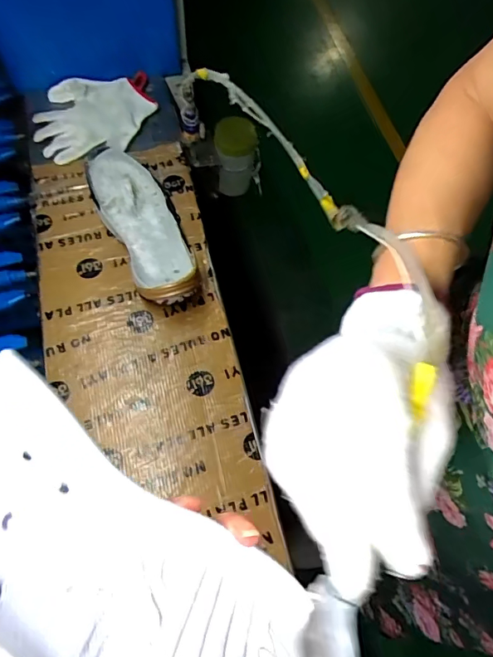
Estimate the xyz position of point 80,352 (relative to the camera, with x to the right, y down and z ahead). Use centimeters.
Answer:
(-20.9, 3.1, 60.5)

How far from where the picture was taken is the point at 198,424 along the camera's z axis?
572 millimetres

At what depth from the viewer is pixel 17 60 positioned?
0.93m

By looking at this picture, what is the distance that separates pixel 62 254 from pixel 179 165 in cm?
23.7

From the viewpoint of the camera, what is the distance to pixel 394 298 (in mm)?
289

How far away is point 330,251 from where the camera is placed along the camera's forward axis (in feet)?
5.37

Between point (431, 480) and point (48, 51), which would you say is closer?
point (431, 480)

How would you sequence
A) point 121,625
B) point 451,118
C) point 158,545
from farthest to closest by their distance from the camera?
1. point 451,118
2. point 158,545
3. point 121,625

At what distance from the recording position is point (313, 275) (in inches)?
65.79

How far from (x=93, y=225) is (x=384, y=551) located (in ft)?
2.01

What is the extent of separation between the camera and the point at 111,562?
0.653ft

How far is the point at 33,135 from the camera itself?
781 mm

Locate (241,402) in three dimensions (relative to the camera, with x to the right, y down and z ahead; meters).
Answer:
(-0.006, 0.090, 0.583)

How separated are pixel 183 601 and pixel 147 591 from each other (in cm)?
2.0

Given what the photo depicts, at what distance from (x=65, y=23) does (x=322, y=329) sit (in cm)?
124.1

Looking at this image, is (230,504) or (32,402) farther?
(230,504)

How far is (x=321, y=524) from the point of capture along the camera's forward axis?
231mm

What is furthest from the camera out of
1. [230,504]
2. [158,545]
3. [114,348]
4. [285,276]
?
[285,276]

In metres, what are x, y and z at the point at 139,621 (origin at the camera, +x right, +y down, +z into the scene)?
(-0.044, 0.120, 0.197)

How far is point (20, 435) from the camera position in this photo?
0.20m

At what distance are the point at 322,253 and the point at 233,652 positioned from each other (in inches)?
58.56

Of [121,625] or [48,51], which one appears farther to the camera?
[48,51]

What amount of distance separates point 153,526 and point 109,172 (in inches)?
22.85
